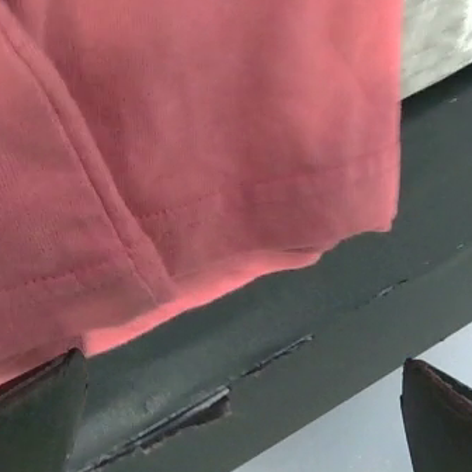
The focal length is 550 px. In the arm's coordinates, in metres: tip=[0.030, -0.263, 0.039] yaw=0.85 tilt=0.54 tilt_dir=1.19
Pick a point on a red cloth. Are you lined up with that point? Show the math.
Red cloth: at (66, 152)
Spot straight below the gripper: (199, 307)
Offset right in the image: about -0.026 m
Offset up in the image: about 0.056 m
Image right, in the arm's axes = (cos(yaw), sin(yaw)) = (cos(0.85), sin(0.85)) = (0.660, 0.751)
Image up, in the arm's axes = (-sin(yaw), cos(yaw)) = (-0.751, 0.660)
Move = offset right * image right + offset up * image up = -0.026 * (0.660, 0.751) + 0.056 * (-0.751, 0.660) = (-0.059, 0.017) m
Goal = tip + move = (0.030, -0.263) + (-0.059, 0.017) = (-0.029, -0.246) m
Length of the move = sqrt((-0.059)^2 + 0.017^2) = 0.061 m
Lined up (within 0.02 m)? 0.061 >= 0.02, so no
